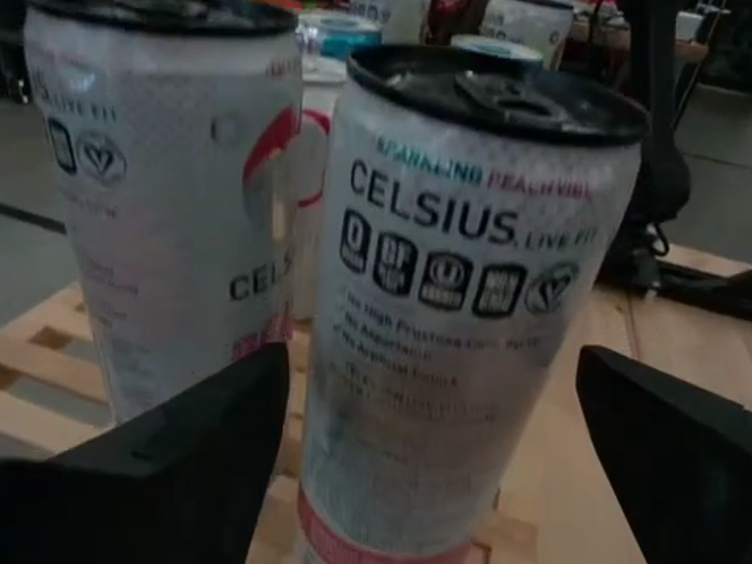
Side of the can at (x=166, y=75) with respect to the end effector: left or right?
left
